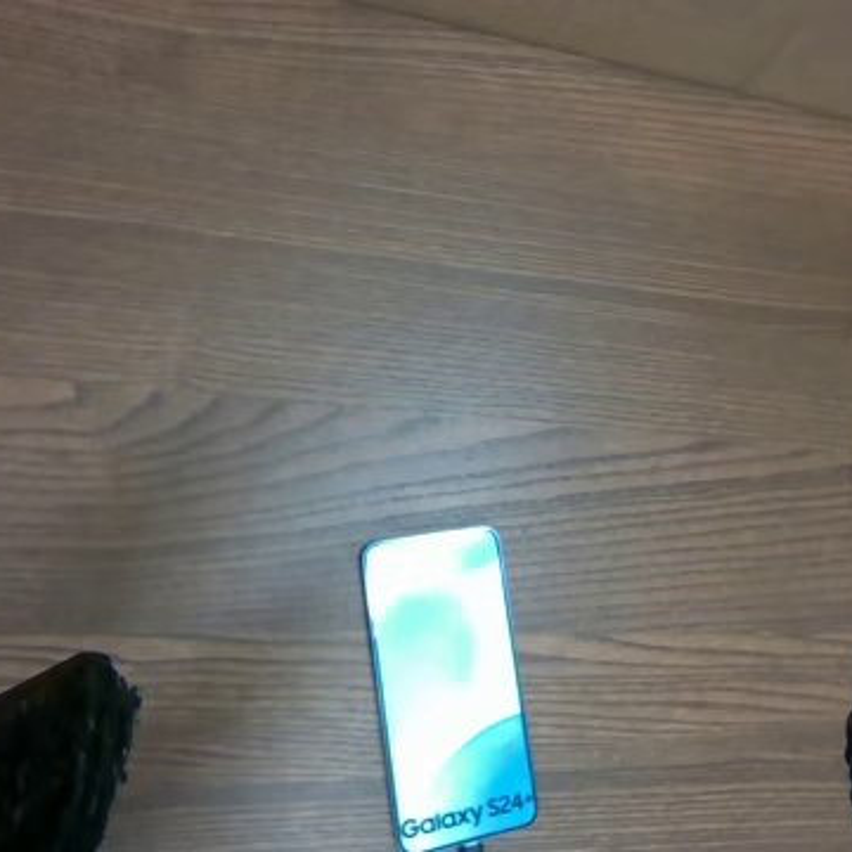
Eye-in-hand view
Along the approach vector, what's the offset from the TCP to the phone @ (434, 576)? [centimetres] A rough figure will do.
It's 26 centimetres.

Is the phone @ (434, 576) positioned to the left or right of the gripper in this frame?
Left, that's it.

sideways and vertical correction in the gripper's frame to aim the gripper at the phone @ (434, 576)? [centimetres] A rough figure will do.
The gripper should go 4 centimetres left and 18 centimetres down.

